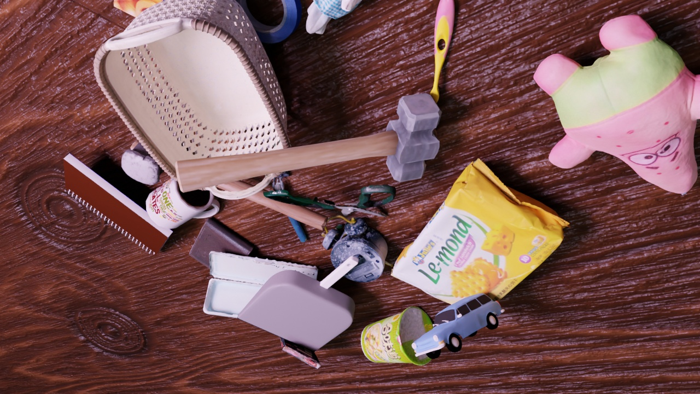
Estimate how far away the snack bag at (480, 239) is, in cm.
72.4
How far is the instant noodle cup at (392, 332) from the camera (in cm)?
89.1
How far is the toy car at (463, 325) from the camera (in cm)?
69.3
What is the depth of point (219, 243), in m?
0.922
